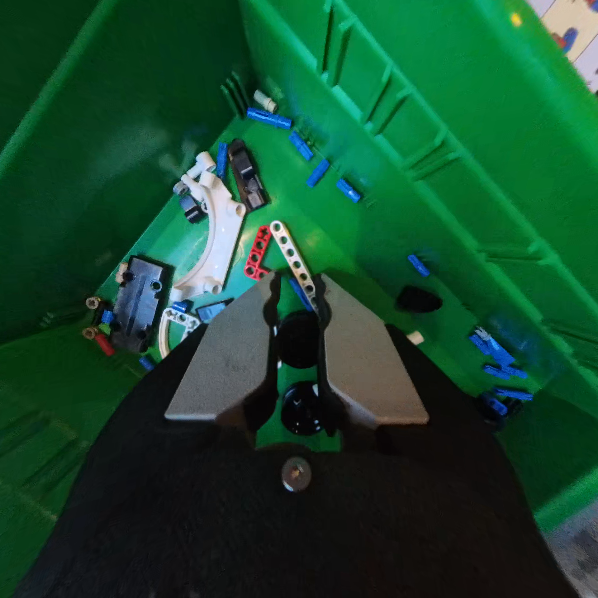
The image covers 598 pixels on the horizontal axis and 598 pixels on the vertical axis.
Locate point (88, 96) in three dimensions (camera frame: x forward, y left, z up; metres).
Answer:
(0.079, 0.066, 0.064)

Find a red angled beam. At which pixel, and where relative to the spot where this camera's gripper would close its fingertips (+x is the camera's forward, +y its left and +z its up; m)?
(257, 255), offset (-0.003, 0.024, 0.011)

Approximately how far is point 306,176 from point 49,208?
115 mm

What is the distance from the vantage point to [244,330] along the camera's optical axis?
0.091 meters

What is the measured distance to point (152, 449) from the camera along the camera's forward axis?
0.057m

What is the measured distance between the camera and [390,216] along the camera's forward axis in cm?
12.6

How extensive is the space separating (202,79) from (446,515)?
0.518 feet

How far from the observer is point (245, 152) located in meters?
0.133

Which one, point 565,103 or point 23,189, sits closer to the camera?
point 565,103

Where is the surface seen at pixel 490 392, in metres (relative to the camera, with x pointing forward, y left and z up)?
(0.170, -0.130, -0.064)

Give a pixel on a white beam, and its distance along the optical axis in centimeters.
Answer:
(291, 255), 14.7 centimeters

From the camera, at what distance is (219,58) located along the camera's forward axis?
0.103m

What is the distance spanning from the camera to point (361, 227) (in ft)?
0.487

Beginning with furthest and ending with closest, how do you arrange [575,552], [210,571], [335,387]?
1. [575,552]
2. [335,387]
3. [210,571]

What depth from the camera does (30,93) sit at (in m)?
0.068

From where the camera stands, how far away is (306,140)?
13.0 cm

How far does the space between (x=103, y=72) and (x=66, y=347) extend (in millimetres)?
150

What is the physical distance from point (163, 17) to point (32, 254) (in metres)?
0.101

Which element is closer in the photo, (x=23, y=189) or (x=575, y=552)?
(x=23, y=189)
